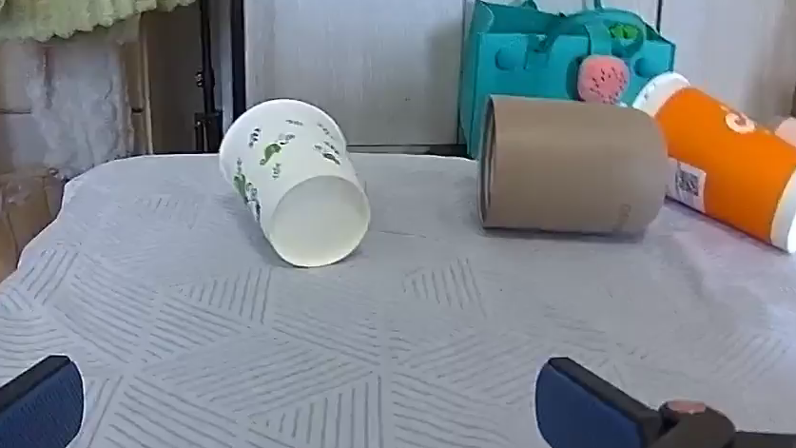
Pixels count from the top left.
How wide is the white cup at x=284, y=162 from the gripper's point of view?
My estimate is 5.8 centimeters.
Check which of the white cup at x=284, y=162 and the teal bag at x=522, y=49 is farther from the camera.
The teal bag, I'd say.
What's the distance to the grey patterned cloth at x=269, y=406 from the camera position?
Looks like 25.1 centimeters.
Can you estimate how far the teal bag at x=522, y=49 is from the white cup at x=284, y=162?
About 62.2 centimeters apart.
